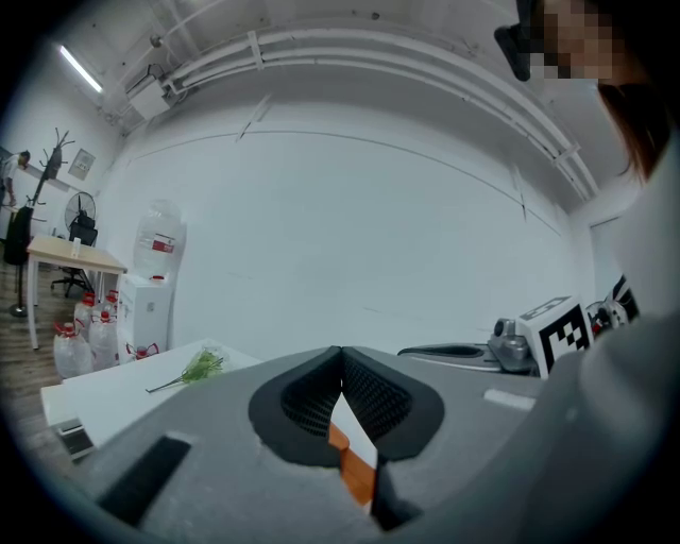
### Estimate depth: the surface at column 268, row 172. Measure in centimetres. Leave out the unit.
92

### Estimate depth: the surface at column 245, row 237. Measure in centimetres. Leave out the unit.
86

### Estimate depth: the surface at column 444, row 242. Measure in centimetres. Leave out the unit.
86

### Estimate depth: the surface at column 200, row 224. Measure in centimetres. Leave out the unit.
88

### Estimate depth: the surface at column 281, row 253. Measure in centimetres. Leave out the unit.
85

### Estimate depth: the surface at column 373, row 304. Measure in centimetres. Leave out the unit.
81

